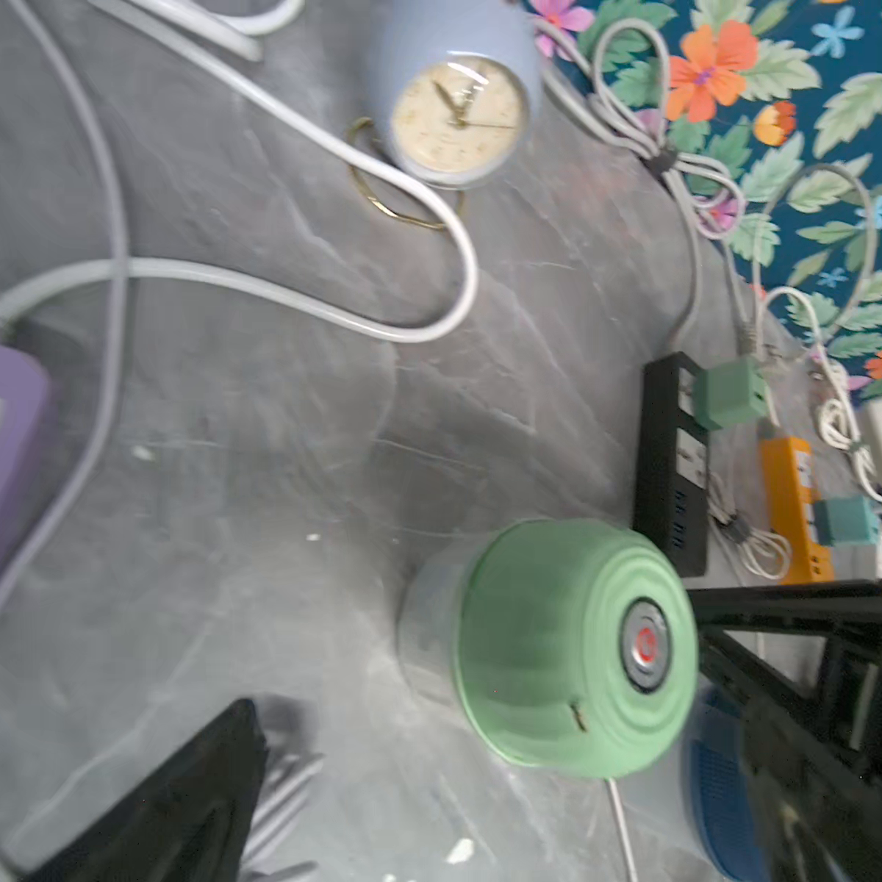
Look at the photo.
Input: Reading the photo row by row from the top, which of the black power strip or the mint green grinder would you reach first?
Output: the black power strip
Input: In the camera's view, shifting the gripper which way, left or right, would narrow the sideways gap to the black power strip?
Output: right
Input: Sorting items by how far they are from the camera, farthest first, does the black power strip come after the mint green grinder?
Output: no
